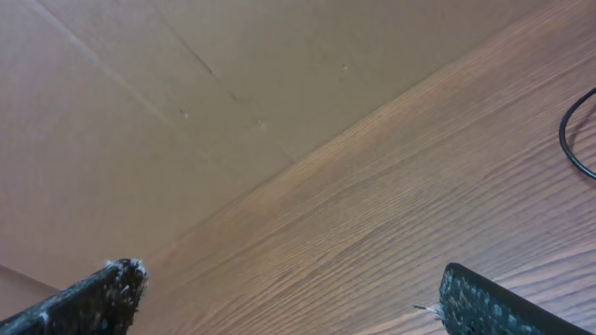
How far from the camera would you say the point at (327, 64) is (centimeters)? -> about 53.7 centimeters
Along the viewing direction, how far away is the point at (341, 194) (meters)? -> about 0.496 meters
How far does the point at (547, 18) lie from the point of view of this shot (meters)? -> about 0.463 meters
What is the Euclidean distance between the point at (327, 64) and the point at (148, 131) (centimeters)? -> about 36.8 centimeters
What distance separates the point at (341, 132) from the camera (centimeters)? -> about 61.4 centimeters
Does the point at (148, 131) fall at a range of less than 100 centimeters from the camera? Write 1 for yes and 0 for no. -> 1
